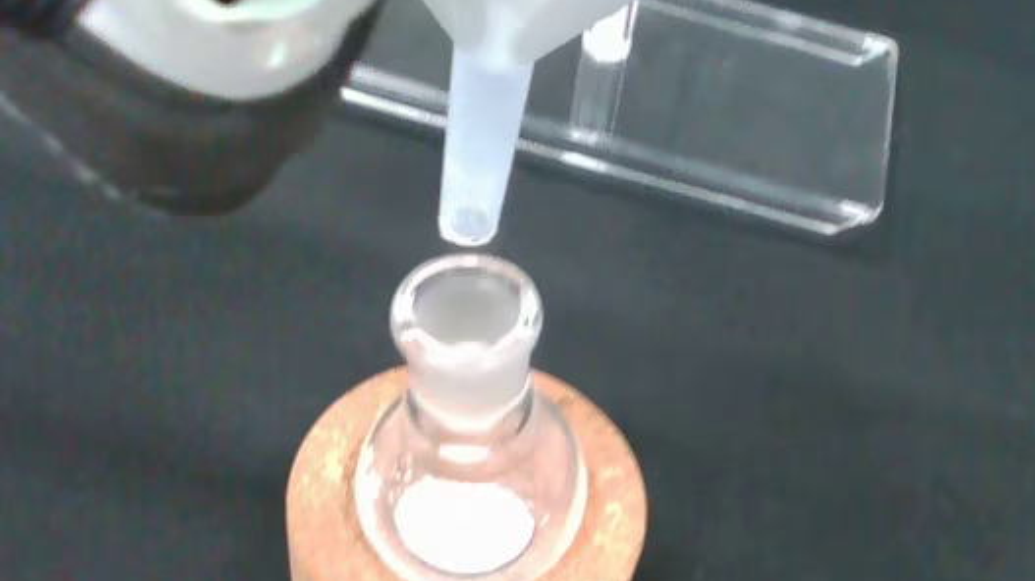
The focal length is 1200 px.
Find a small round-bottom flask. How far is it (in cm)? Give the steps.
Position in the image: (468, 479)
Opposite edges: (360, 457), (552, 404)
Apparent size = sqrt((552 - 360)**2 + (457 - 404)**2) = 199 px
True size ~ 4.3 cm
Depth = focal length * true size / apparent size = 1200 * 4.3 / 199 = 25.9 cm
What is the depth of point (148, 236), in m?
0.328
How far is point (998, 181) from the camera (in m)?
0.413
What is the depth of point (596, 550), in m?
0.262
